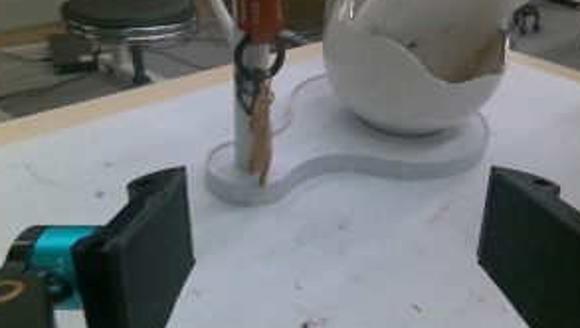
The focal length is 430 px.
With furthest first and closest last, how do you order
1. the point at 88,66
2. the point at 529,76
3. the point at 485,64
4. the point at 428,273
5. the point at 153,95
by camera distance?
the point at 88,66 > the point at 529,76 > the point at 153,95 > the point at 485,64 > the point at 428,273

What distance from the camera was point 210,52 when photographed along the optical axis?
239.6cm

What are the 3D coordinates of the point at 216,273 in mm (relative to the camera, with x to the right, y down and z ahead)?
(-38, 57, 222)

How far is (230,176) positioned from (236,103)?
0.151ft

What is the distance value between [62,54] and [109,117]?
198.3cm

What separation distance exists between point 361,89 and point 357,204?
0.275 feet

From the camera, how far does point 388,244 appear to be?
249 mm

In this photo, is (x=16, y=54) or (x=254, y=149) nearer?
(x=254, y=149)

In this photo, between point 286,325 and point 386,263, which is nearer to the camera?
point 286,325

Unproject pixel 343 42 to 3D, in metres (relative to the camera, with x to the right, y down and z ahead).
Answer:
(0.037, -0.084, 0.302)

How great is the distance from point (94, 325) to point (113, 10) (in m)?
1.11

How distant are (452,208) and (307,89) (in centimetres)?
17.5

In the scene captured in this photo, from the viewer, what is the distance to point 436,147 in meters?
0.32

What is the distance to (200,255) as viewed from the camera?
0.23 m

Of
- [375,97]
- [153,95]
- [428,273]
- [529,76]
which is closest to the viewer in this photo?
[428,273]

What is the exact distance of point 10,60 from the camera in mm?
2083

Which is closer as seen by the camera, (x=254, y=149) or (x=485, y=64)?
(x=254, y=149)

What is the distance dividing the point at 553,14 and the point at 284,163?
14.525ft

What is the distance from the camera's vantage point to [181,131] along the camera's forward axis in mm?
342

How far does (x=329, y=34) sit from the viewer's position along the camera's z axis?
31.9 cm

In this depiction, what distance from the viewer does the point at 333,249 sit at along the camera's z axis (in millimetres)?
242

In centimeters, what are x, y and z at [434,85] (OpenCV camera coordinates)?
(9.4, -5.0, 28.0)

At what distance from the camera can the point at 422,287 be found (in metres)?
0.22
